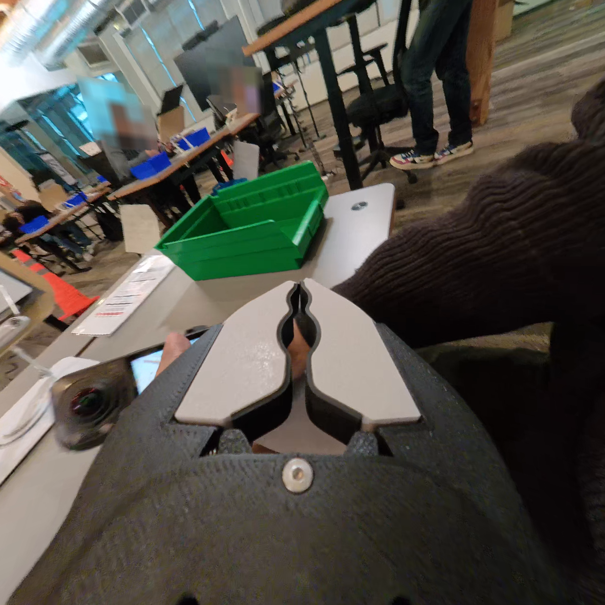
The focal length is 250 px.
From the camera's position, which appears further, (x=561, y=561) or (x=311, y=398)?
(x=561, y=561)

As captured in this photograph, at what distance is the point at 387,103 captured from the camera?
1.665 meters

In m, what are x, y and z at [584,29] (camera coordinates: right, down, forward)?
(3.083, -2.983, 2.773)

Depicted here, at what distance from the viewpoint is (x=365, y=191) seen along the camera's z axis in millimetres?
545

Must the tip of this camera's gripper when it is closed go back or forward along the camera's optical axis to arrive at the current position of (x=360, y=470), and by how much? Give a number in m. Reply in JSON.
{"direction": "back", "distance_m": 0.094}

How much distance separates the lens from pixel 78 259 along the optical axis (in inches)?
161.69

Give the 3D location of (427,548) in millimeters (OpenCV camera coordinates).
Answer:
(20, 40, 41)

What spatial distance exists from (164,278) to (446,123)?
9.537 ft

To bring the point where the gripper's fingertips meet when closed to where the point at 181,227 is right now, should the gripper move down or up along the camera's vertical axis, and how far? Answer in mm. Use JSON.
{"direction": "up", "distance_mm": 151}

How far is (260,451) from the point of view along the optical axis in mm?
246

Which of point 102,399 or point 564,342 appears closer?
point 102,399

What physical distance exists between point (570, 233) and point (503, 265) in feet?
0.127

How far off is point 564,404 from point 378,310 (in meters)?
0.153

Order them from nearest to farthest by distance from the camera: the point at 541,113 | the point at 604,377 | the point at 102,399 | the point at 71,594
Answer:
the point at 71,594, the point at 102,399, the point at 604,377, the point at 541,113

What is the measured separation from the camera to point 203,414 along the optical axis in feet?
0.214

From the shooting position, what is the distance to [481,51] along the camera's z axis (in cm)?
181.1

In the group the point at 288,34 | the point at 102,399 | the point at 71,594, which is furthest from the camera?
the point at 288,34

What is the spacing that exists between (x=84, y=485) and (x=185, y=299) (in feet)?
1.645

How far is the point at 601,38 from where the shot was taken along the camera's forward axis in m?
2.424

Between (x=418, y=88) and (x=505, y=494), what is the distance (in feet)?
6.866

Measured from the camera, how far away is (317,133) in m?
3.651

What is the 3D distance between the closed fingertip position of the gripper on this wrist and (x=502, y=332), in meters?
0.176

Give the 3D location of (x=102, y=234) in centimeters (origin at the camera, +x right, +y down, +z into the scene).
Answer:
(-374.7, -126.7, 475.7)

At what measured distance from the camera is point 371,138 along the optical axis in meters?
2.124

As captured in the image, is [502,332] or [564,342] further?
[564,342]

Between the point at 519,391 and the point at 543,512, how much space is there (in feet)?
0.350

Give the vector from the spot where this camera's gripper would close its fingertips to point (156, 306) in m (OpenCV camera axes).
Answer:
(-0.311, 0.017, 0.397)
